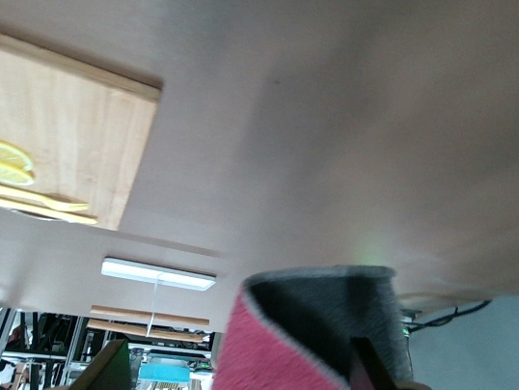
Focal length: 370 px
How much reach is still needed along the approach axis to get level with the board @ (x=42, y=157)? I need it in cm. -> 26.8 cm
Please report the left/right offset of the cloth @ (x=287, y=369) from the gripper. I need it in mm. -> right: 23 mm
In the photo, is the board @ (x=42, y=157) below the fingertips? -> no
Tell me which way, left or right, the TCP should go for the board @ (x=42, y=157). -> left
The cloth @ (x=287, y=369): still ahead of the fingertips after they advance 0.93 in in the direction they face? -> yes
